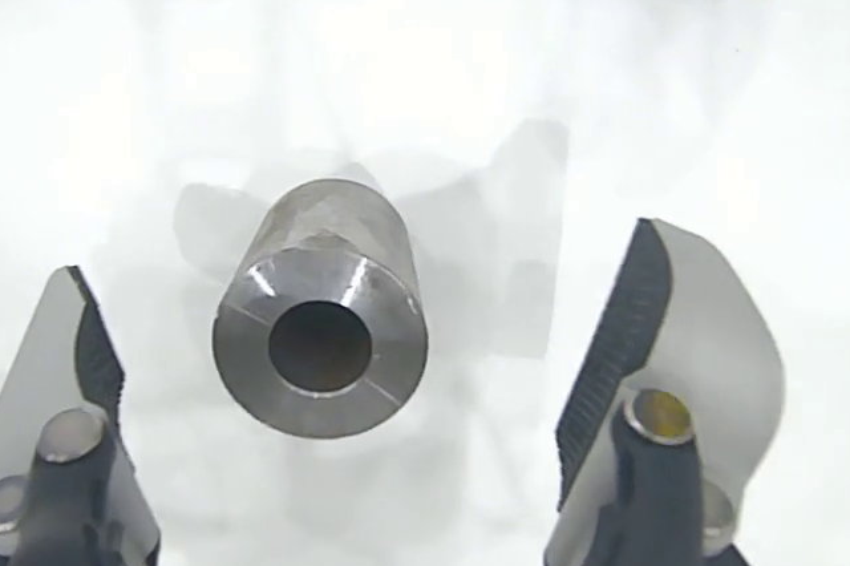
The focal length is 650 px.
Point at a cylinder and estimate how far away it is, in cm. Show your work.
Location: (319, 340)
Opposite edges: (212, 330), (417, 291)
Apparent size = sqrt((417 - 212)**2 + (330 - 291)**2) = 209 px
True size ~ 3.7 cm
Distance from the camera = focal length * true size / apparent size = 650 * 3.7 / 209 = 11.5 cm
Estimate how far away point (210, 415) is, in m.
0.179
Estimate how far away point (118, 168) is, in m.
0.155
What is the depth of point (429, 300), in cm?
16.7
